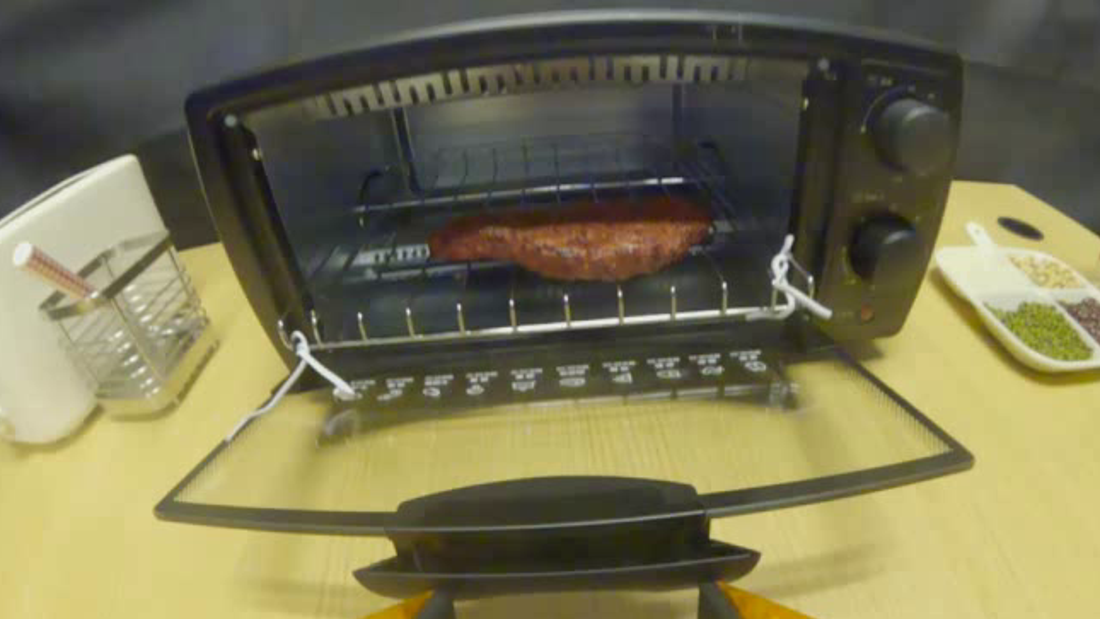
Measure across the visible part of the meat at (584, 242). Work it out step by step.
Actual size ~ 18.1 cm
Edge pixels: (433, 253), (706, 234)
Size in pixels = sqrt((706 - 433)**2 + (253 - 234)**2) = 274 px
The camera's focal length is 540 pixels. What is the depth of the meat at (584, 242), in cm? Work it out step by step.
Distance = focal length * actual size / size in pixels = 540 * 18.1 / 274 = 35.7 cm
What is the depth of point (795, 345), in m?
0.289
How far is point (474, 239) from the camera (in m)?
0.350
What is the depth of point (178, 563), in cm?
20.9
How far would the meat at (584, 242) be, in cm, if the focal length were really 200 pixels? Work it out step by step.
Distance = focal length * actual size / size in pixels = 200 * 18.1 / 274 = 13.2 cm
